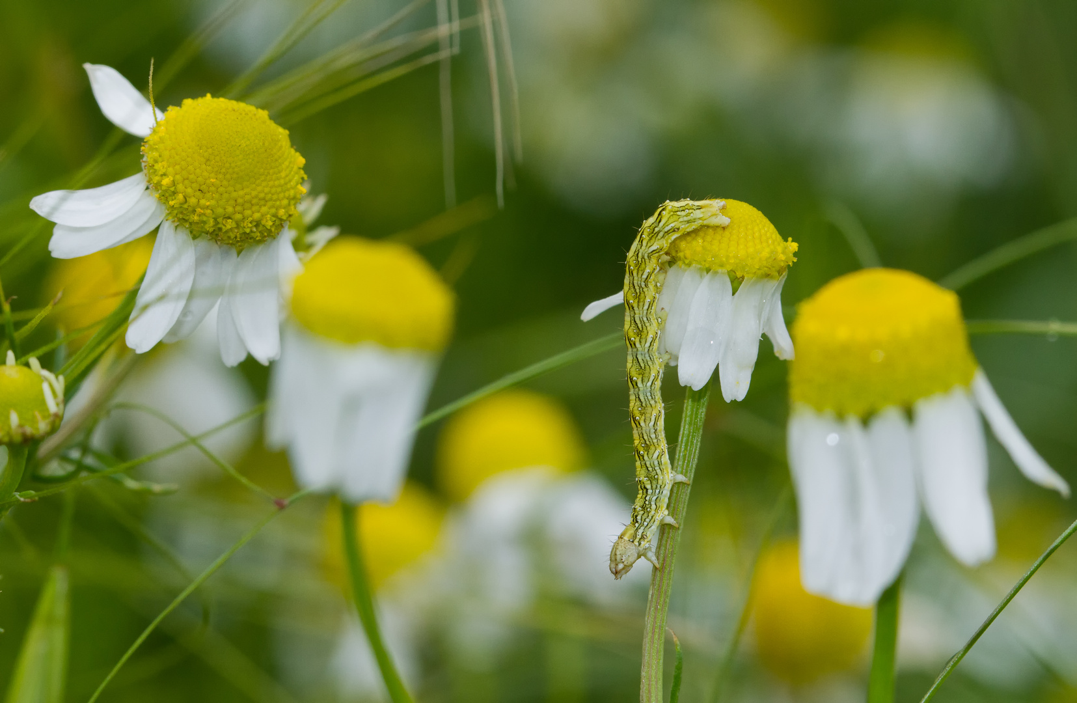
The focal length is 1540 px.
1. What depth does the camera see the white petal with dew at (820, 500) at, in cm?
about 8.7 centimeters
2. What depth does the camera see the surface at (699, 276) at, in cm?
about 7.4 centimeters
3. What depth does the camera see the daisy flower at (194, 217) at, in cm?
about 7.5 centimeters
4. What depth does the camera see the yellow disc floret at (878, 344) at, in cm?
about 8.7 centimeters
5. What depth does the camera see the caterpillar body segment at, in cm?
about 7.7 centimeters
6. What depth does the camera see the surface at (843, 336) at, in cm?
about 8.6 centimeters
